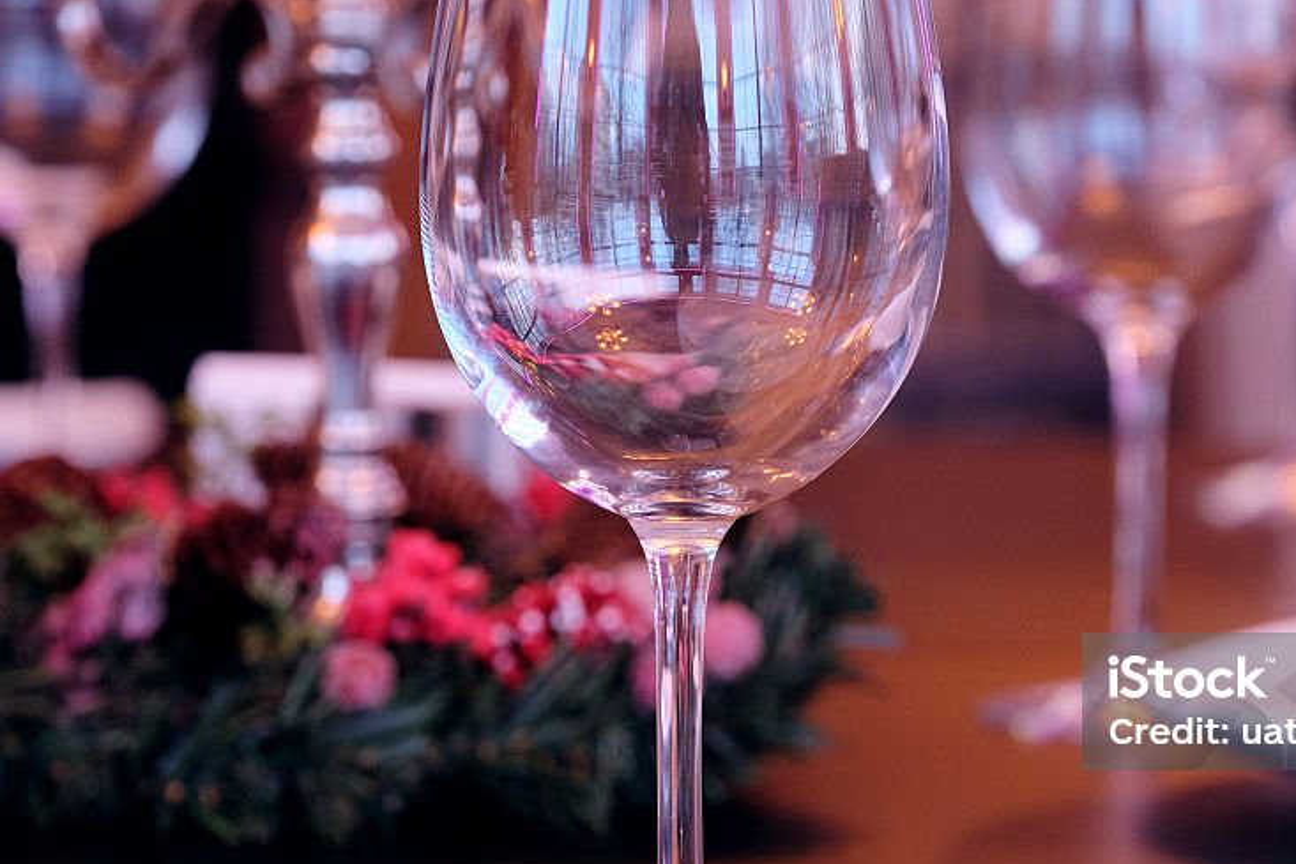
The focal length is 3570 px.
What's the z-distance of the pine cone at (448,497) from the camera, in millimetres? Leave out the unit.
948
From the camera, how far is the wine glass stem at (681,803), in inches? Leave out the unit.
26.1
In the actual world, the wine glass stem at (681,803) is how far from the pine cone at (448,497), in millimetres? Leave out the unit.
301
